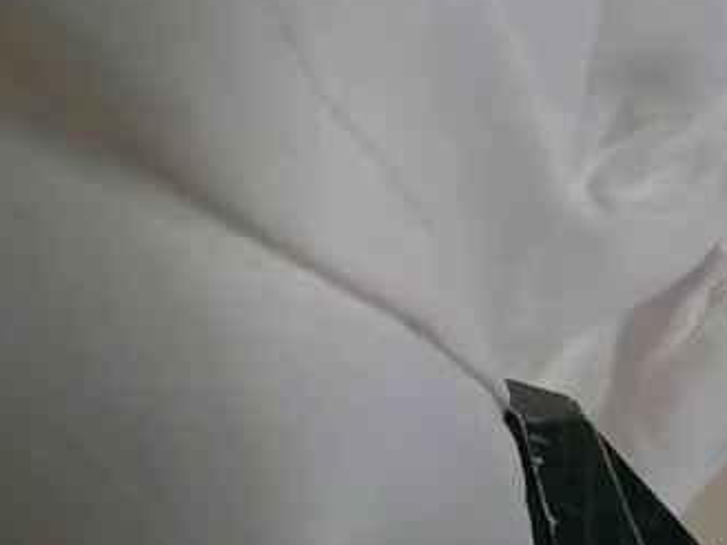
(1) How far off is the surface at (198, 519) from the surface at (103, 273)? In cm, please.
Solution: 2.9 centimetres
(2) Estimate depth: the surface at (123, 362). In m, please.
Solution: 0.098 metres
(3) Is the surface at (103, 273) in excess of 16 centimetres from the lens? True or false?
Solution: false
